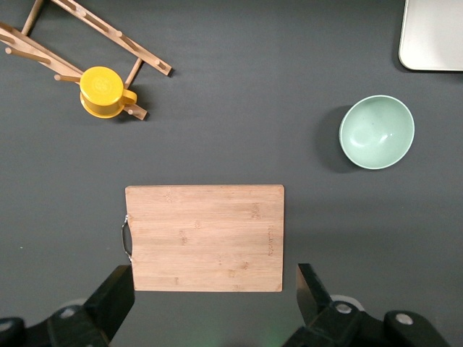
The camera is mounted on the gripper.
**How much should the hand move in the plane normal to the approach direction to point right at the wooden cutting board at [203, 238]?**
left: 2.2 inches, then down: 4.3 inches

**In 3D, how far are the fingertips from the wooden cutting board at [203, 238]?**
17.7 inches

